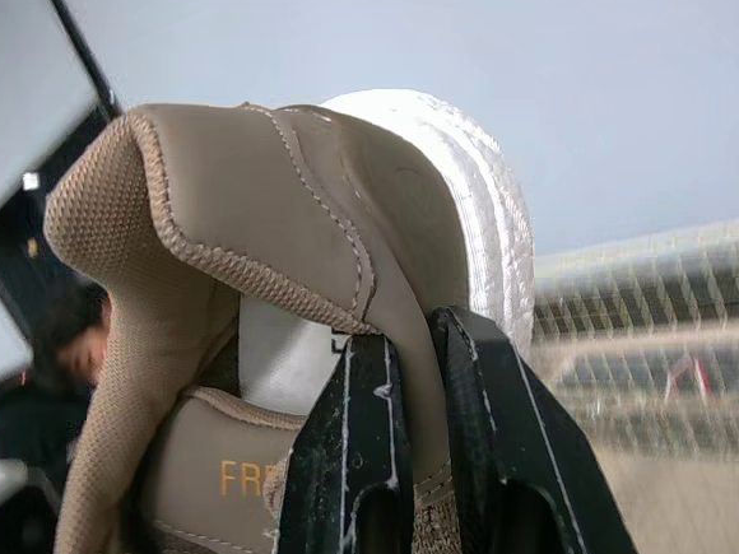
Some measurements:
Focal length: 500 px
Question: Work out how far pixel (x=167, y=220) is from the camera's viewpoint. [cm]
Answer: 7.5

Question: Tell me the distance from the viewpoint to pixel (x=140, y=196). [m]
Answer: 0.082

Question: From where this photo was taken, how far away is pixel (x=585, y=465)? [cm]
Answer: 6.1

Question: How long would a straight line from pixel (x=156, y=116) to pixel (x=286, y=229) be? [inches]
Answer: 1.0

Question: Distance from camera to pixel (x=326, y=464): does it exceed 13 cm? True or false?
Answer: False

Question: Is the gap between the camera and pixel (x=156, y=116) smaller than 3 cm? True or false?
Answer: False

